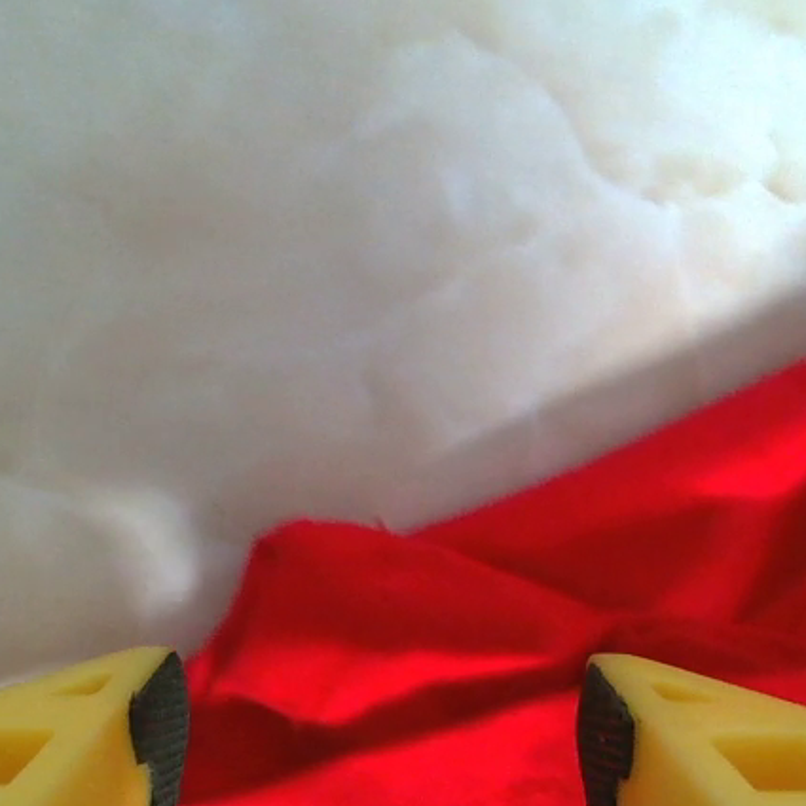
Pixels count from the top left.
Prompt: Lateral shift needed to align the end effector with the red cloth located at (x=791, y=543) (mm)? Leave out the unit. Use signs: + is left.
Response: -65

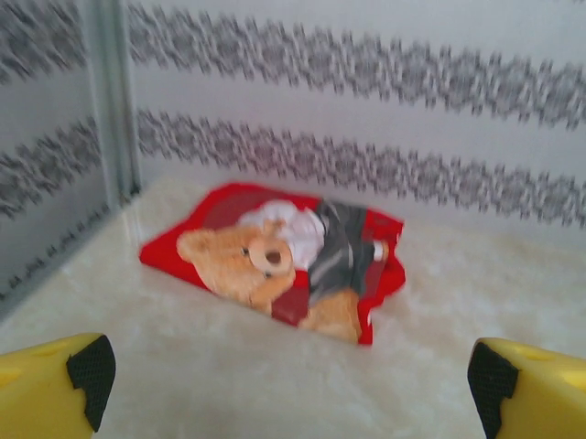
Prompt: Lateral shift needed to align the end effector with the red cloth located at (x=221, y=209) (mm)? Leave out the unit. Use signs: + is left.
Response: 83

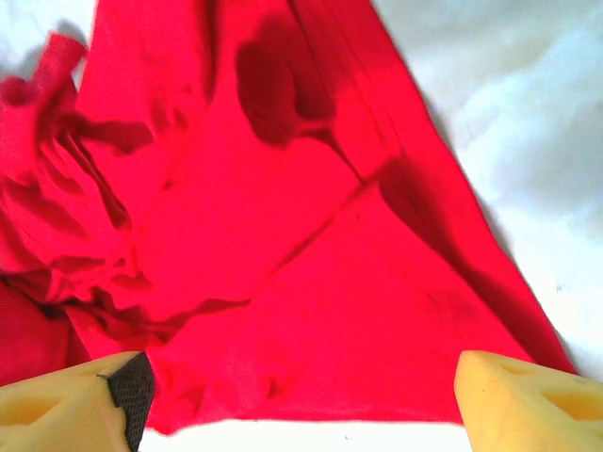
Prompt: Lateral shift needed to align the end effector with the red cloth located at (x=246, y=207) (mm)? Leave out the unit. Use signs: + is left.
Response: 27

